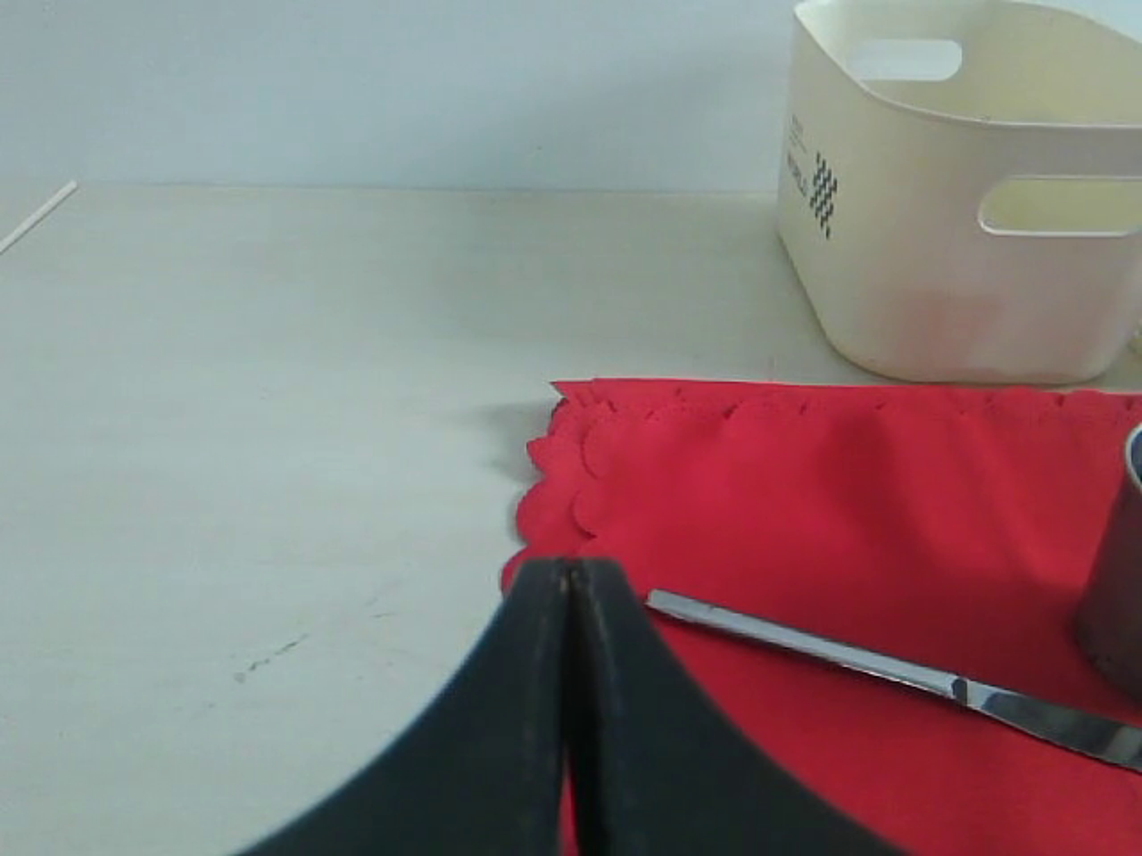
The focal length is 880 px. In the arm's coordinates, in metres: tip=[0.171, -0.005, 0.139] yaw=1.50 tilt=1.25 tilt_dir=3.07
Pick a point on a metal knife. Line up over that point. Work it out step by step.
Metal knife: at (857, 664)
Where the gripper would land: below the image
Offset right in the image ≈ 0.098 m
Offset up in the image ≈ 0.104 m
Image right, in the arm's axes = (cos(yaw), sin(yaw)) = (cos(1.50), sin(1.50)) = (0.071, 0.997)
Image up, in the arm's axes = (-sin(yaw), cos(yaw)) = (-0.997, 0.071)
Move = offset right × image right + offset up × image up = 0.098 × (0.071, 0.997) + 0.104 × (-0.997, 0.071) = (-0.097, 0.105) m
New position = tip + move = (0.171, -0.005) + (-0.097, 0.105) = (0.074, 0.100) m
Length of the move = √((-0.097)² + 0.105²) = 0.143 m
Lined up already (within 0.02 m)? 0.143 ≥ 0.02, so no
